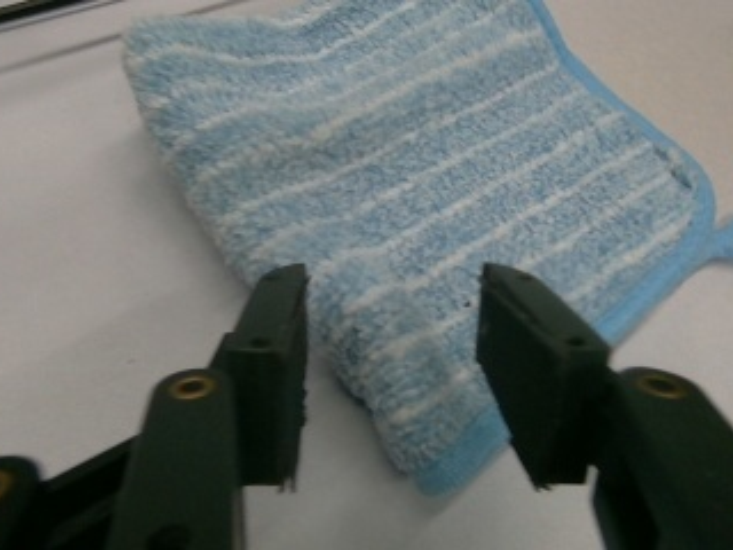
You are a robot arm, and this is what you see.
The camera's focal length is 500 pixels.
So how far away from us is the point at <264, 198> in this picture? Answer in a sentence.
The depth is 0.138 meters.
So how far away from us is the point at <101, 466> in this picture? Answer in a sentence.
The depth is 0.060 meters.
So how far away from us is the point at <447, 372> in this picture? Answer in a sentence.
The depth is 0.119 meters.
